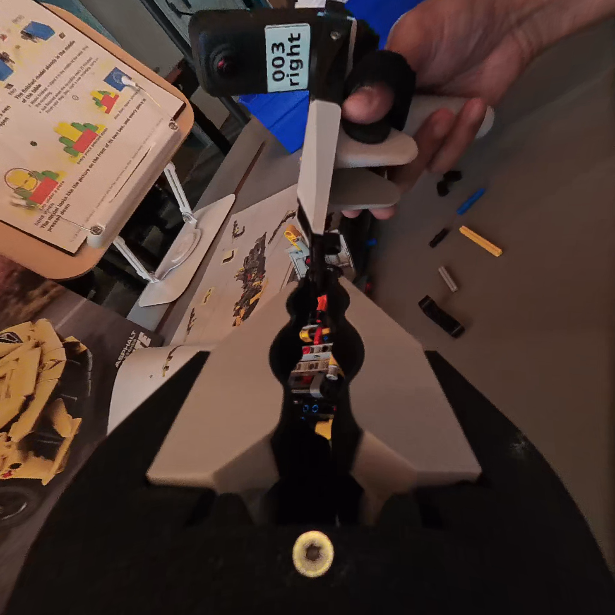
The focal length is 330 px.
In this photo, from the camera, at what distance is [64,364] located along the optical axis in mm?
374

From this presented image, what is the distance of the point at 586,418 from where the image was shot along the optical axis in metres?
0.139

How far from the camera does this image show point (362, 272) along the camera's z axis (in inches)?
11.08

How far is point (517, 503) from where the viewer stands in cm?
5.7

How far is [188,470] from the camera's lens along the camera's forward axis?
6.4 cm

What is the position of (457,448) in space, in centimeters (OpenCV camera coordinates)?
(3.1, 3.0, 6.7)

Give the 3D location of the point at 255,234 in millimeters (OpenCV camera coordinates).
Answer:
(-66, -95, 454)

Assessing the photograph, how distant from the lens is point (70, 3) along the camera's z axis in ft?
11.574

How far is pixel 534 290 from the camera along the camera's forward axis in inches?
7.20

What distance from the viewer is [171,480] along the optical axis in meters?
0.063

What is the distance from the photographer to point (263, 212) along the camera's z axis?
0.475 metres

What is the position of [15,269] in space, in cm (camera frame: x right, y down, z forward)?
(-30.1, -3.8, 36.1)

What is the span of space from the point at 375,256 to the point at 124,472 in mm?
247

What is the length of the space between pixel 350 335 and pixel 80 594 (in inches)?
3.08

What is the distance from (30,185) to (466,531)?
53.6 centimetres
